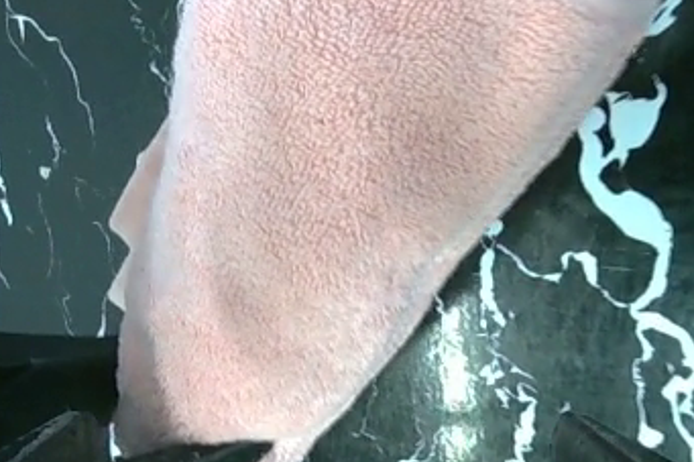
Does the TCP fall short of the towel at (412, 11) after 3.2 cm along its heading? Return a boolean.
true
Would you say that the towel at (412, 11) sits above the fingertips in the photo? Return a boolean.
True.
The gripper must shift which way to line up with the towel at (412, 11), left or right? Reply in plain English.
Right, I think.
